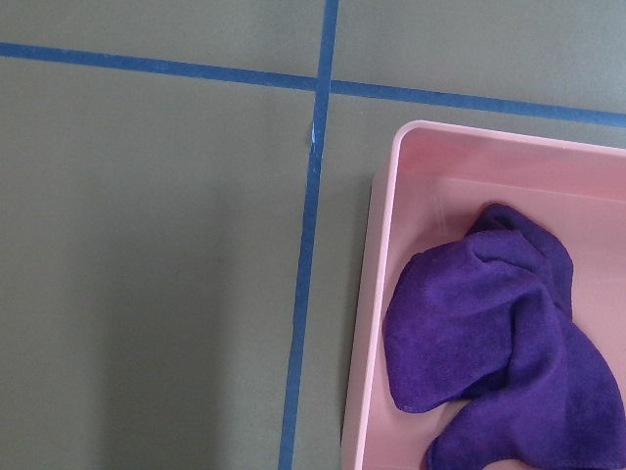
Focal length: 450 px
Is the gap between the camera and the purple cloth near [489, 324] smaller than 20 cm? no
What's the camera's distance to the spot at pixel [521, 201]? 34.7 cm
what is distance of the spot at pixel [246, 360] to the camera 33.5 cm
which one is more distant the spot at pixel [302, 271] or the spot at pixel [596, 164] the spot at pixel [302, 271]
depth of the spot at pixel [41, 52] 33.0 cm
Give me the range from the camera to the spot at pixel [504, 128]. 34.9 cm
